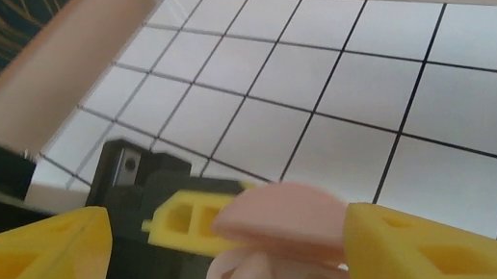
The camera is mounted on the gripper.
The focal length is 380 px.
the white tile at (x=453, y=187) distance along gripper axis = 20 cm.
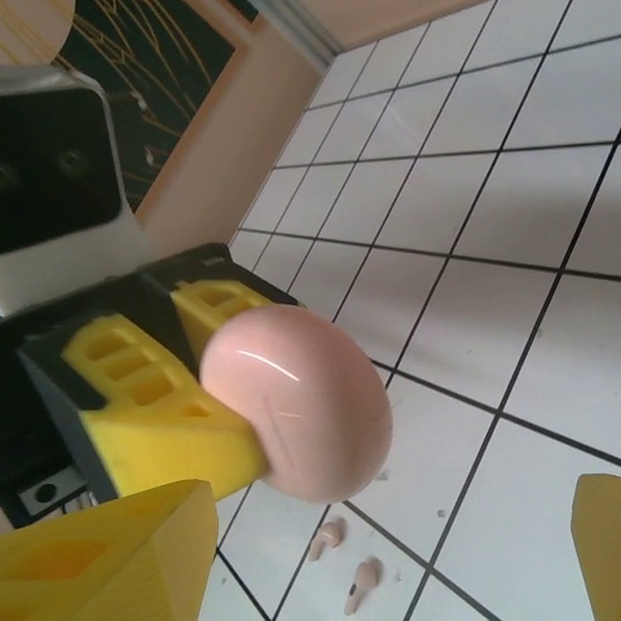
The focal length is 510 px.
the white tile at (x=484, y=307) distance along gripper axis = 26 cm.
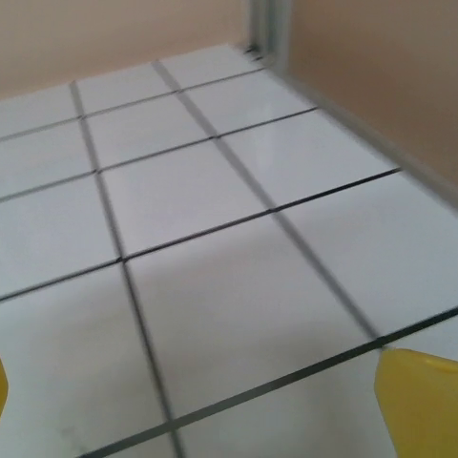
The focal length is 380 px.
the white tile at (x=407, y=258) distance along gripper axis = 11 cm.
